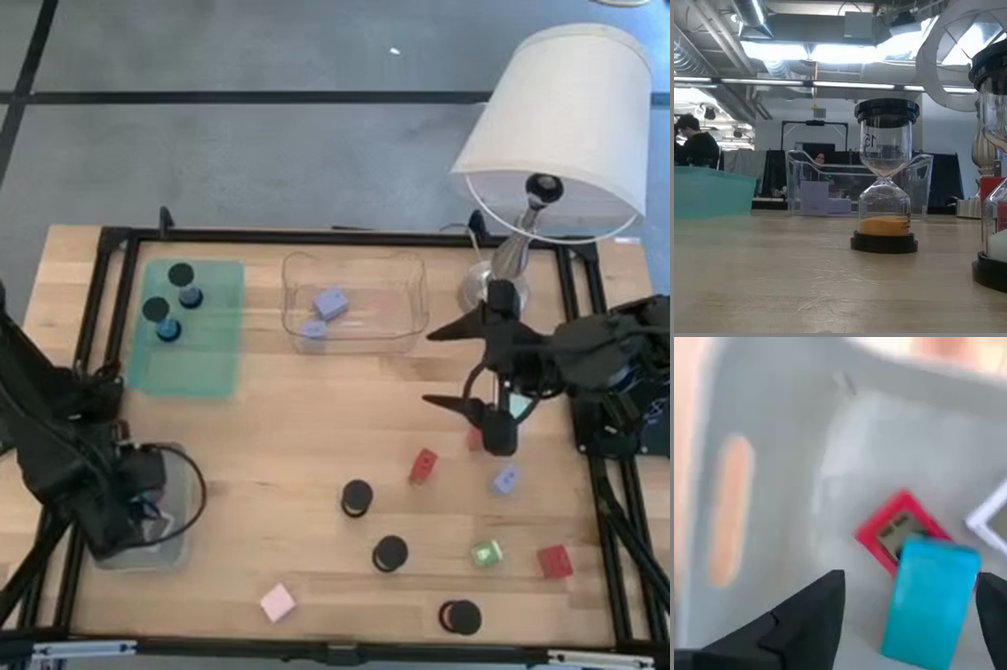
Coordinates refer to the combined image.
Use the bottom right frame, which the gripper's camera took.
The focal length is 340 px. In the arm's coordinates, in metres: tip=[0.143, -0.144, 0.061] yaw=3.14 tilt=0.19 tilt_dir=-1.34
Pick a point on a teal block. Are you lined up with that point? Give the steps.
Teal block: at (929, 603)
Spot straight below the gripper: (905, 553)
Error right in the picture ≈ 0.011 m
Error up in the picture ≈ -0.023 m
Picture right, in the arm's axes = (cos(yaw), sin(yaw)) = (cos(3.14), sin(3.14)) = (-1.000, 0.002)
Picture up, in the arm's axes = (-sin(yaw), cos(yaw)) = (-0.002, -1.000)
Move = error right × picture right + error up × picture up = 0.011 × (-1.000, 0.002) + (-0.023) × (-0.002, -1.000) = (-0.011, 0.023) m
Goal = tip + move = (0.143, -0.144) + (-0.011, 0.023) = (0.132, -0.121) m
Length of the move = √((-0.011)² + 0.023²) = 0.025 m
Lined up (within 0.02 m)? 0.025 ≥ 0.02, so no
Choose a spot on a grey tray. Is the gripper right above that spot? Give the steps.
Grey tray: at (767, 461)
Spot straight below the gripper: (905, 553)
Error right in the picture ≈ -0.073 m
Error up in the picture ≈ 0.043 m
Picture right, in the arm's axes = (cos(yaw), sin(yaw)) = (cos(3.14), sin(3.14)) = (-1.000, 0.002)
Picture up, in the arm's axes = (-sin(yaw), cos(yaw)) = (-0.002, -1.000)
Move = error right × picture right + error up × picture up = -0.073 × (-1.000, 0.002) + 0.043 × (-0.002, -1.000) = (0.073, -0.043) m
Goal = tip + move = (0.143, -0.144) + (0.073, -0.043) = (0.216, -0.187) m
Length of the move = √(0.073² + (-0.043)²) = 0.085 m
Lined up (within 0.02 m)? 0.085 ≥ 0.02, so no
